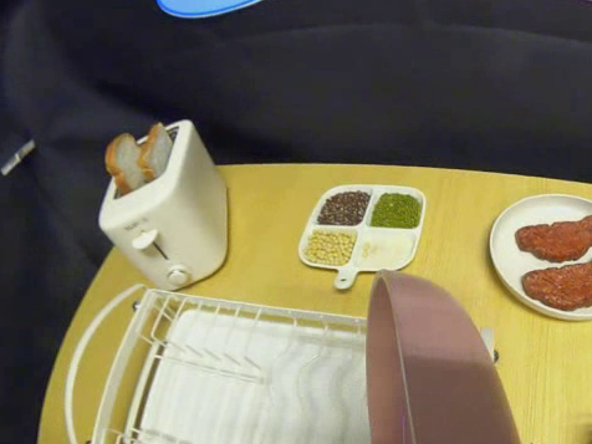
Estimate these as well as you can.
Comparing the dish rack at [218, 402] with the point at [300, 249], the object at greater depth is the point at [300, 249].
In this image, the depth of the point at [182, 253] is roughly 51.1 centimetres.
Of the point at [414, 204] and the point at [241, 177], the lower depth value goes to the point at [414, 204].
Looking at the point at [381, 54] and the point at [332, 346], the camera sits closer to the point at [332, 346].
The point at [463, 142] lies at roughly 61.0 centimetres from the camera.
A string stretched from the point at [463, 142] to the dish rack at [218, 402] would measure 54.8 centimetres.
